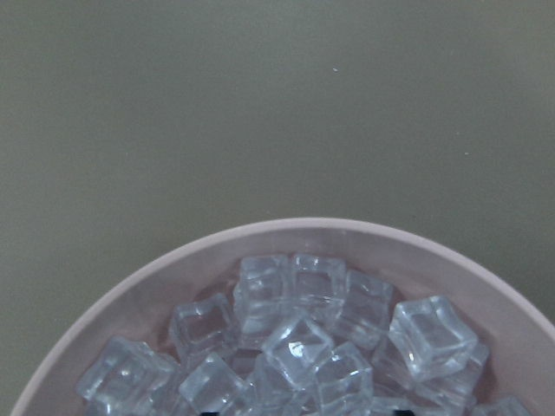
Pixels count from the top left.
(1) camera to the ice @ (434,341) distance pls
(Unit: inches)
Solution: 5.8
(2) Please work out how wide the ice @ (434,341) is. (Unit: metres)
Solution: 0.026
